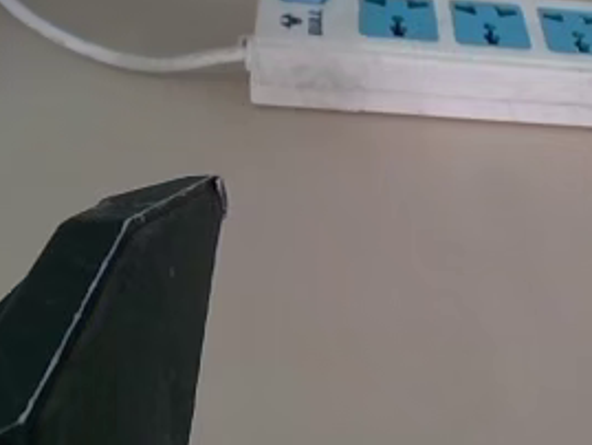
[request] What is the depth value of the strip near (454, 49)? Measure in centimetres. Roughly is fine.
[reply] About 35 cm
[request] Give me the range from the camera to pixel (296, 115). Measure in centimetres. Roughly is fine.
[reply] About 37 cm
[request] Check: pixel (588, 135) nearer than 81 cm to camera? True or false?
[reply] True
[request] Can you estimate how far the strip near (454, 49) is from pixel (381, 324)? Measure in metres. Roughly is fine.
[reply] About 0.12 m
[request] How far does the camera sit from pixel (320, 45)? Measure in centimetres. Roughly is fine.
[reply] About 35 cm
